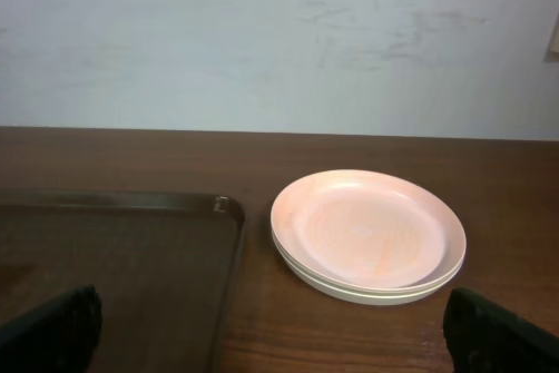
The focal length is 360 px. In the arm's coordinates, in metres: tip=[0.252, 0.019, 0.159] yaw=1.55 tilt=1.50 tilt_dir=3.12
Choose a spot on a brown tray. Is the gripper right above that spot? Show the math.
Brown tray: at (15, 245)
Where the gripper would land: below the image
Gap right in the image ≈ -0.273 m
Gap up in the image ≈ 0.224 m
Image right, in the arm's axes = (cos(yaw), sin(yaw)) = (cos(1.55), sin(1.55)) = (0.021, 1.000)
Image up, in the arm's axes = (-sin(yaw), cos(yaw)) = (-1.000, 0.021)
Move = gap right · image right + gap up · image up = -0.273 · (0.021, 1.000) + 0.224 · (-1.000, 0.021) = (-0.230, -0.268) m
Target = tip + move = (0.252, 0.019) + (-0.230, -0.268) = (0.022, -0.249) m
Distance to move = √((-0.230)² + (-0.268)²) = 0.353 m
Lined up (within 0.02 m)? 0.353 ≥ 0.02, so no
